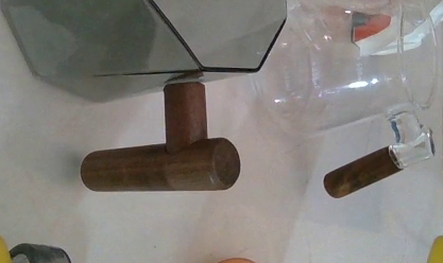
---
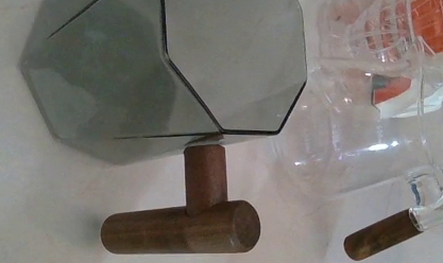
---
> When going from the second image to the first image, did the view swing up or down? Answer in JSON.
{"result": "down"}
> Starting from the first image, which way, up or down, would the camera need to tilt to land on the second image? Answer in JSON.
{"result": "up"}
